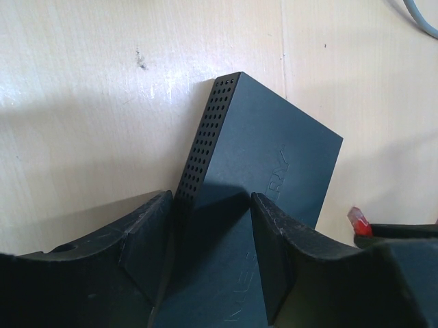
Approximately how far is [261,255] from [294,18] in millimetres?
157

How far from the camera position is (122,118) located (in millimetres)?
131

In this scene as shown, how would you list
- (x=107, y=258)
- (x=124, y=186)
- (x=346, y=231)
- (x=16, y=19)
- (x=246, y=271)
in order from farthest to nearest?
(x=346, y=231), (x=246, y=271), (x=124, y=186), (x=16, y=19), (x=107, y=258)

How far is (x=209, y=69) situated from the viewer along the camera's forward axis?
0.497 feet

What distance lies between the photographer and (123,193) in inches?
5.36

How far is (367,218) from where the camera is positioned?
26.4 cm

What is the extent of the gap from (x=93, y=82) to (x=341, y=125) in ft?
0.61

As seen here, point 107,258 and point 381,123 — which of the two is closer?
point 107,258

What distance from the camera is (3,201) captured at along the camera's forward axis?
0.11 metres

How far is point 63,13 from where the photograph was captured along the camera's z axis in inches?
4.43

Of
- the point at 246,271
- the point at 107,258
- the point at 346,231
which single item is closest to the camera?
the point at 107,258

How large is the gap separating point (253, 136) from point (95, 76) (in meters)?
0.08

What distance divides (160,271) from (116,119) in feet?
0.24

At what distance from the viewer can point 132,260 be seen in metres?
0.08

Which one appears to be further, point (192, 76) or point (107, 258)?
point (192, 76)

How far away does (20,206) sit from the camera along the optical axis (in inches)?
4.49

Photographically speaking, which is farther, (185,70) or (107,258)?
(185,70)

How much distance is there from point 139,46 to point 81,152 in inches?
2.29

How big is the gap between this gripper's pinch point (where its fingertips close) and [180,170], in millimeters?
23

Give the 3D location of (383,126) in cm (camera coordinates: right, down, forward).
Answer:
(15.7, -4.0, 25.6)

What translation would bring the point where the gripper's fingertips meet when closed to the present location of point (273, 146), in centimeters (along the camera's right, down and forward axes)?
(3.7, -2.9, 0.7)

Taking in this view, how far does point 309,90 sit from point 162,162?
12.2 centimetres

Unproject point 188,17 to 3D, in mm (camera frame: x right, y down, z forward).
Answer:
(-17, -80, 141)

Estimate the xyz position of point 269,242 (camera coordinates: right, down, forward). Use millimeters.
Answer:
(17, 26, 92)

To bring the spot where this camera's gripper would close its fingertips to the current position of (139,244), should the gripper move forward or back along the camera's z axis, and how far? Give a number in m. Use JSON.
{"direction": "back", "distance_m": 0.058}

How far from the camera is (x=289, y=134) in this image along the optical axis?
6.36 inches

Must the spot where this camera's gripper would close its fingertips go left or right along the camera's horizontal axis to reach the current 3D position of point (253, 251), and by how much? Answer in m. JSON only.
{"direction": "right", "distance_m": 0.025}
